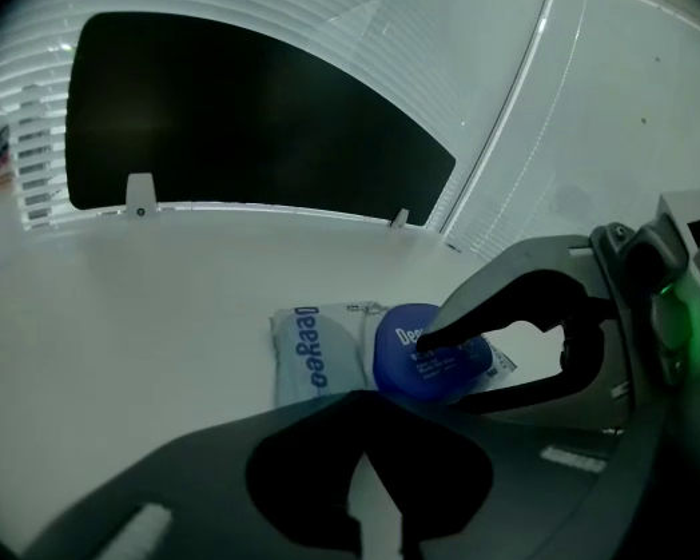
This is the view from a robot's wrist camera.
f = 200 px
Input: Depth estimate for the spot at pixel (x=205, y=253), please. (in centimeters)
Output: Maybe 18.4 centimeters.
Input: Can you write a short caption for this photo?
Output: Robot grippers reach toward a plastic package with a blue, rounded part on a white table.
Input: How far into the scene is the spot at pixel (x=341, y=119), counting from the camera? (in centimeters)
Output: Estimated at 29.6 centimeters.
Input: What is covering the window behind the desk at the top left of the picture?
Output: White horizontal blinds are behind the desk there.
Input: What's the z-distance of the point at pixel (x=315, y=353) from the camera? (in centimeters)
Output: It's 12.3 centimeters away.
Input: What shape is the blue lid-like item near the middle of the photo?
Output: It is a rounded shape, roughly oval with smooth corners.
Input: How far is it from the point at pixel (x=315, y=353) over to the spot at pixel (x=247, y=217)? (in centimeters)
Output: 25.5 centimeters or so.
